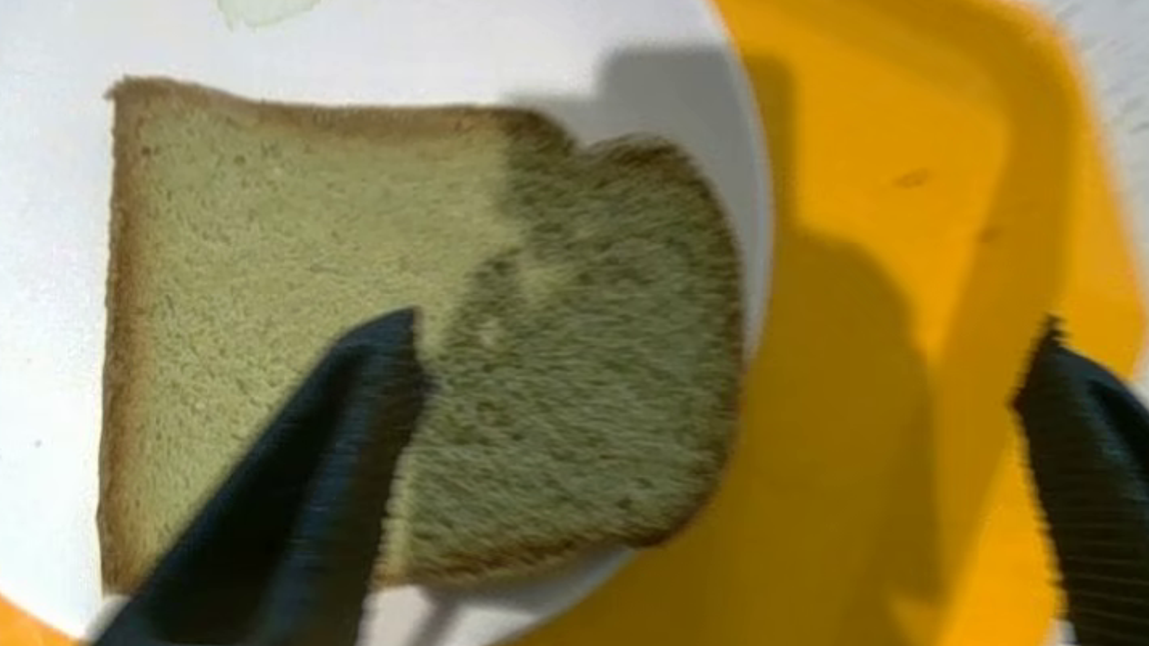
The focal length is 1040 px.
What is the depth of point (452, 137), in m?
0.21
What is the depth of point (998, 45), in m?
0.25
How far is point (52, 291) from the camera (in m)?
0.22
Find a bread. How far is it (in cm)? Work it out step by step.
Pixel: (307, 214)
Opposite edges: (109, 333), (740, 352)
Span in pixels = √((740 − 109)² + (352 − 333)²) = 631 px
Physical span ≈ 12.8 cm
Depth = focal length × physical span / span in pixels = 1040 × 12.8 / 631 = 21.1 cm
